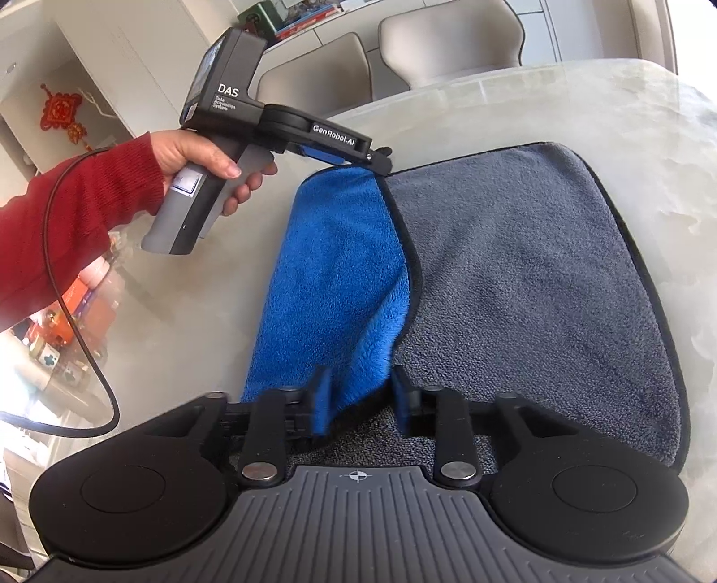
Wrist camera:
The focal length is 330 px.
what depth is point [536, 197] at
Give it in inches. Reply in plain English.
I'd say 8 in.
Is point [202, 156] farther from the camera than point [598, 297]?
yep
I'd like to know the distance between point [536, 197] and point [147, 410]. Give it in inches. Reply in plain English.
I get 14 in.
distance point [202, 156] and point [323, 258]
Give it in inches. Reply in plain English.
Approximately 4 in.
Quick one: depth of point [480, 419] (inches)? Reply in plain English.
That's 3 in.
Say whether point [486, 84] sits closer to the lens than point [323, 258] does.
nope
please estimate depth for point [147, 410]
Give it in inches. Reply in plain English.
Around 10 in.
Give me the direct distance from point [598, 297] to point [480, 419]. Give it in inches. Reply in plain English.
Roughly 4 in in a straight line.
